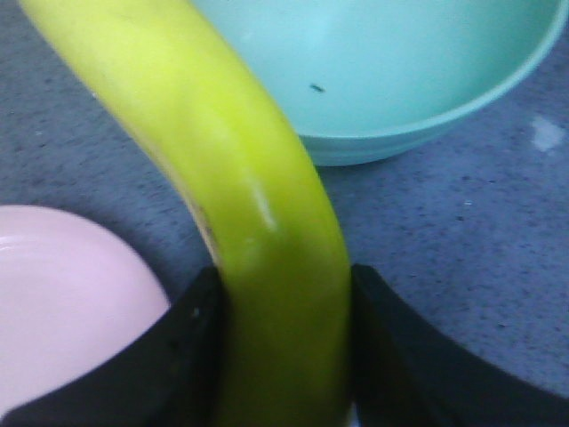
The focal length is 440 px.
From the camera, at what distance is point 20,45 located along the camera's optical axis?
28.7cm

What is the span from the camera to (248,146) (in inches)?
3.56

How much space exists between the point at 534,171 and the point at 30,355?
0.965 ft

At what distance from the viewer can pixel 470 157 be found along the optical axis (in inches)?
10.48

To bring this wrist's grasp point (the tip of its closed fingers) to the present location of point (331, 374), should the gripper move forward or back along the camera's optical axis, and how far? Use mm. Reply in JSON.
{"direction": "back", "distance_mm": 22}

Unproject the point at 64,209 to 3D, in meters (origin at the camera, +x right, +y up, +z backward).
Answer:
(-0.124, -0.008, -0.249)

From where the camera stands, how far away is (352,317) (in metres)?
0.100

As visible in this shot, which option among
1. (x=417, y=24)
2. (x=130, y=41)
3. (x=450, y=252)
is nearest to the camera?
(x=130, y=41)

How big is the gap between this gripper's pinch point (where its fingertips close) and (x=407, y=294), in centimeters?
13.8

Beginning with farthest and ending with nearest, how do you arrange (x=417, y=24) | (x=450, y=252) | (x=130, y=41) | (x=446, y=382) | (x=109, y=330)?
1. (x=417, y=24)
2. (x=450, y=252)
3. (x=109, y=330)
4. (x=130, y=41)
5. (x=446, y=382)

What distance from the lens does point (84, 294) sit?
0.752 feet

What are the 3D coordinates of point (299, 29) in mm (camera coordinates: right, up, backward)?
(9, 107, -284)

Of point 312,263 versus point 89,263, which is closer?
point 312,263

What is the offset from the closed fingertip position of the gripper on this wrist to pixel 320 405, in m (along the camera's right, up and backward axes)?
(0.008, -0.011, 0.023)

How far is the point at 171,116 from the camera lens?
0.298ft

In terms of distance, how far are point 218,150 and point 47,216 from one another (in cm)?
18.8

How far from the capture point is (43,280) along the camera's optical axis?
23.2 cm

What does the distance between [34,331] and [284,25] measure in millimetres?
226

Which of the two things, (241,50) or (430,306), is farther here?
(241,50)

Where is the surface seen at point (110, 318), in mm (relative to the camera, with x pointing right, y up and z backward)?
(-89, -62, -225)

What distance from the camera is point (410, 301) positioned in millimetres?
235

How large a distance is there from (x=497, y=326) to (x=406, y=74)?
15.0cm

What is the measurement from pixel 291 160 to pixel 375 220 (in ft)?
0.541

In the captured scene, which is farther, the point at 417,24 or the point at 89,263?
the point at 417,24

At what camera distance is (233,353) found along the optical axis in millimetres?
95

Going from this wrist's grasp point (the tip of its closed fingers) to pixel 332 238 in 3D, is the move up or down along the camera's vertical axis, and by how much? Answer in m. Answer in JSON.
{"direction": "up", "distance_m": 0.024}

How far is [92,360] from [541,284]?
0.779ft
